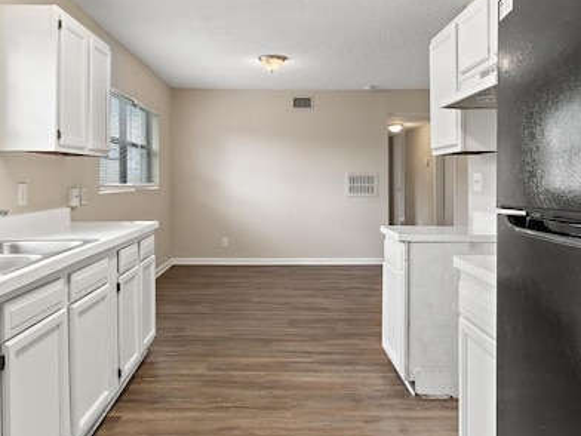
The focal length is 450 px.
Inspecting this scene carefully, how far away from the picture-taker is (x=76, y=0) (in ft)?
10.1

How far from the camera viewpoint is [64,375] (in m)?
1.81

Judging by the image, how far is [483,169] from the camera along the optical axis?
2.99 m

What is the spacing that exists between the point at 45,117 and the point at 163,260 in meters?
3.94

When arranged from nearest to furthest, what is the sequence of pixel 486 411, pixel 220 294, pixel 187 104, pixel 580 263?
pixel 580 263 < pixel 486 411 < pixel 220 294 < pixel 187 104

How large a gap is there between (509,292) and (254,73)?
4.90m

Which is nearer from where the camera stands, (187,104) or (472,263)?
(472,263)

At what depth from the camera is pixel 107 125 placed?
118 inches

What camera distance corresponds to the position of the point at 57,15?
7.42 feet

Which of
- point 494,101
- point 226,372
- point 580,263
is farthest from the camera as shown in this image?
point 226,372

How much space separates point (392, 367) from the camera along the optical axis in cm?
313

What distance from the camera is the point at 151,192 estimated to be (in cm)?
546

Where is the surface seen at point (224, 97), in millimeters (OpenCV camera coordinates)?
(-969, -1768, 6415)

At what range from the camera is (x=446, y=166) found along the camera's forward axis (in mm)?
7724

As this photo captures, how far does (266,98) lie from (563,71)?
19.6ft

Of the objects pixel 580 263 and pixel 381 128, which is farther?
pixel 381 128

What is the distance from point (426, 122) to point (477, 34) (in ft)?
17.9

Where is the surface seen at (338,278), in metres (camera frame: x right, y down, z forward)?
(0.59, 0.74, 5.86)

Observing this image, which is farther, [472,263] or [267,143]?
[267,143]

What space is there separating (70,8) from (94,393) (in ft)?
8.56

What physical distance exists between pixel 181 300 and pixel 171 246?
1.88m

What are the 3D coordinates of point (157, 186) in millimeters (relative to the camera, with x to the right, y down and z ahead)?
(-1710, -417, 5688)

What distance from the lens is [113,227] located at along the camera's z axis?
281 cm
